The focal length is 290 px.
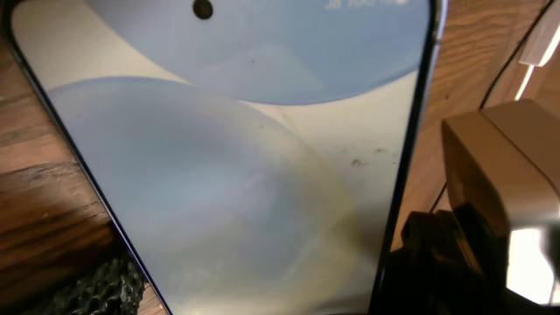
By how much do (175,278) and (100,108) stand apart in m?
0.060

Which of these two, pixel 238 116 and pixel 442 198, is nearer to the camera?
pixel 238 116

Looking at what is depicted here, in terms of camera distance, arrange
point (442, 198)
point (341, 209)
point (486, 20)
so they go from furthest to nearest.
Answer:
point (442, 198) → point (486, 20) → point (341, 209)

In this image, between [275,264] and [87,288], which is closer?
[87,288]

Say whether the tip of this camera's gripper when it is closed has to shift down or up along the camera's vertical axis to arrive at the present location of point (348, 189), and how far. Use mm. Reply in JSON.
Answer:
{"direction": "up", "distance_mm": 26}

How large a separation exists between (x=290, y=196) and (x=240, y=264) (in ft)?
0.105

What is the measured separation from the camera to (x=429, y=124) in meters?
0.247

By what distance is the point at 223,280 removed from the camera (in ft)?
0.306

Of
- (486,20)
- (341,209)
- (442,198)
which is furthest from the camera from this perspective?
(442,198)

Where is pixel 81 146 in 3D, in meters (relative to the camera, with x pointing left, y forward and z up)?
(0.048, 0.068, 0.003)

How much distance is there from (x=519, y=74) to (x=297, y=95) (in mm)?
510

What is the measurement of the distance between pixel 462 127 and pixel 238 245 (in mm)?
70

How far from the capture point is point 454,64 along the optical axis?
22.5 cm

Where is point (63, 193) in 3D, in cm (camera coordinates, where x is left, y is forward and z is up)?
(5.7, 7.4, -0.9)

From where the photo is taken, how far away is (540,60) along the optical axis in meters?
0.370

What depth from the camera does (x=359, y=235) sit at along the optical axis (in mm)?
79

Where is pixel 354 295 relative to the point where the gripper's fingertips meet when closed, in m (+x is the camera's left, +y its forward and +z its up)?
(-0.026, 0.001, -0.013)

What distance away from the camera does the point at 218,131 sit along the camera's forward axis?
2.49 inches

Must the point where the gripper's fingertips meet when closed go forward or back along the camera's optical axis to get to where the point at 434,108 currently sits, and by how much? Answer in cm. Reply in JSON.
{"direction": "forward", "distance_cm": 14.5}

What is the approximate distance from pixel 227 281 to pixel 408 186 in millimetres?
244

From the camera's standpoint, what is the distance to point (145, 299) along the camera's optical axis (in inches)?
4.37

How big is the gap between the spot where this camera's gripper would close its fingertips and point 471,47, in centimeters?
24.5

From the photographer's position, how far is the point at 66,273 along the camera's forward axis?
3.33 inches

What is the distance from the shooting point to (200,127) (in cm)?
6.3

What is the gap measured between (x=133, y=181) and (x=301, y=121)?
4.6cm

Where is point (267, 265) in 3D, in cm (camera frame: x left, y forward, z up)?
(0.4, 8.8, -3.3)

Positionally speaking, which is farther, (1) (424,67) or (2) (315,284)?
(2) (315,284)
